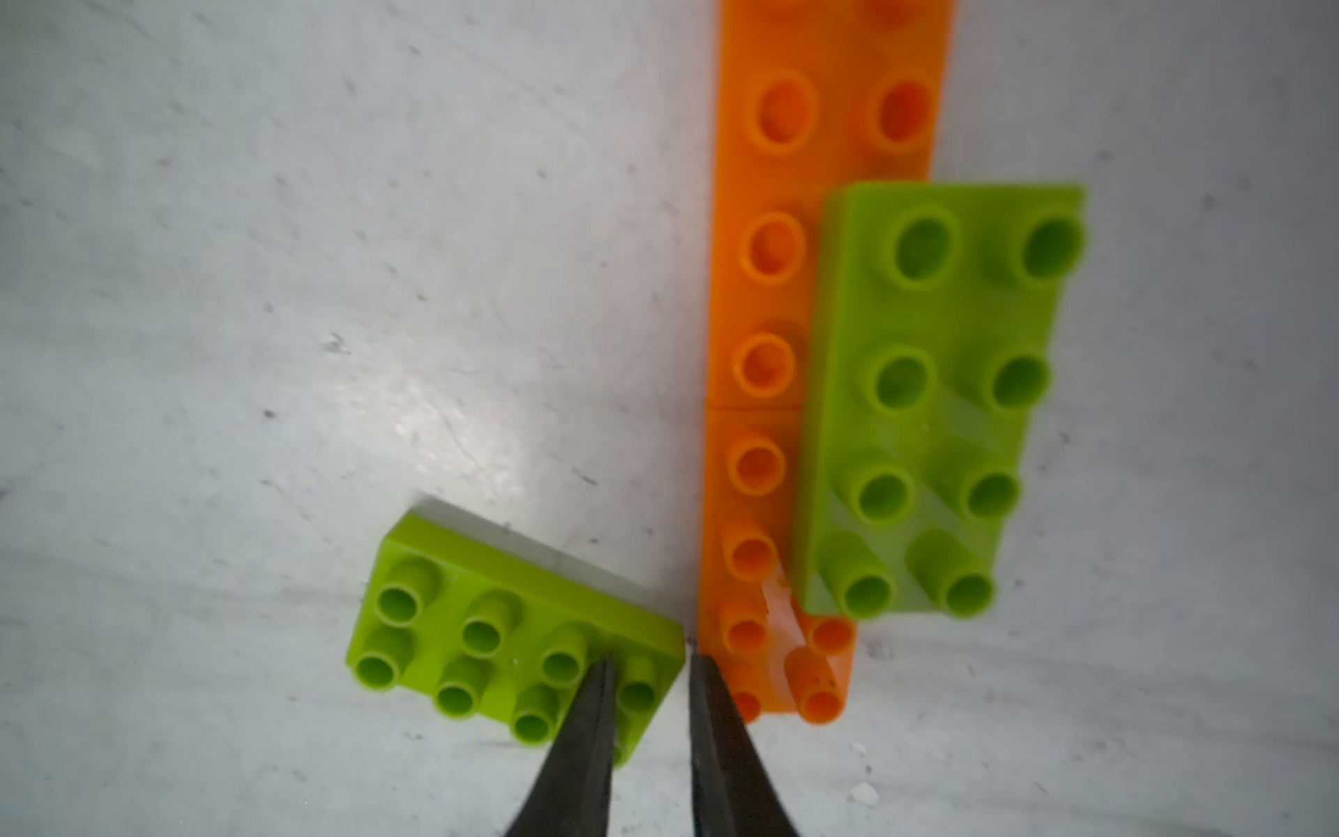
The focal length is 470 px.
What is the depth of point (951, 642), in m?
0.108
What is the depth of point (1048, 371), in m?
0.064
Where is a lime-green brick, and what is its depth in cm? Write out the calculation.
Pixel: (476, 629)
Edges: (485, 716), (546, 569)
Span in pixels = √((546 - 485)² + (716 - 569)²) = 159 px
True span ≈ 3.2 cm
Depth = focal length · true span / span in pixels = 470 · 3.2 / 159 = 9.5 cm
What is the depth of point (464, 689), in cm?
9.6
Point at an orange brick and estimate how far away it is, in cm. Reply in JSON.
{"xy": [783, 655], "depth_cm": 9.3}
